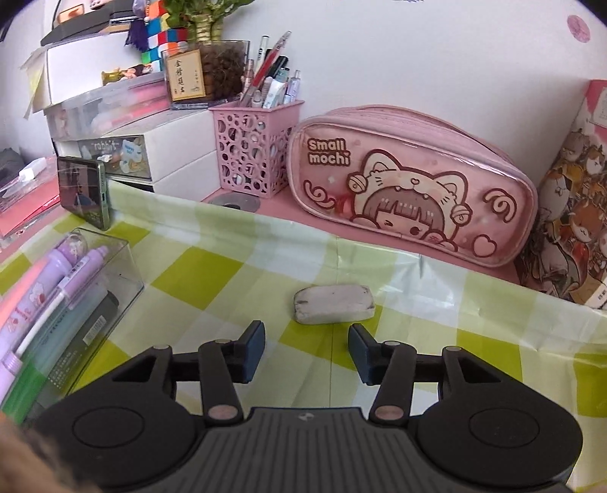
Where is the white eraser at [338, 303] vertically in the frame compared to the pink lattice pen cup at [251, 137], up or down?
down

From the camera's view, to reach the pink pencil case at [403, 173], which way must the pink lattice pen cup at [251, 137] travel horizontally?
right

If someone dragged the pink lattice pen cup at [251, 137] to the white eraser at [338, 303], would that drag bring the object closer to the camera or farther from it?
closer

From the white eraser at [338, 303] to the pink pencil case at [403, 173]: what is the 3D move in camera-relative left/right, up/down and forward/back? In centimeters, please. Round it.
5 cm right, then 9 cm up, then 2 cm forward

